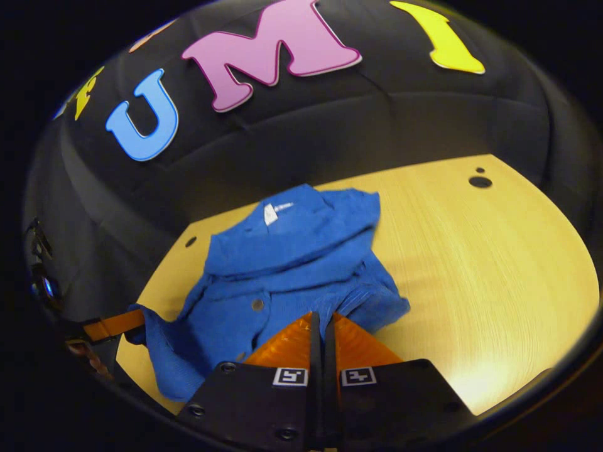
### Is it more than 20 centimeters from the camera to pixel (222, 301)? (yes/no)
Yes

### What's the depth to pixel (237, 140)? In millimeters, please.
444 millimeters

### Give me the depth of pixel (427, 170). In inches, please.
16 inches

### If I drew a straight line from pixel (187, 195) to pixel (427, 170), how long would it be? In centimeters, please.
72 centimeters

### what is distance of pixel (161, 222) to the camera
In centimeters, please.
72 centimeters

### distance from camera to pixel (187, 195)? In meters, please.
0.60 meters

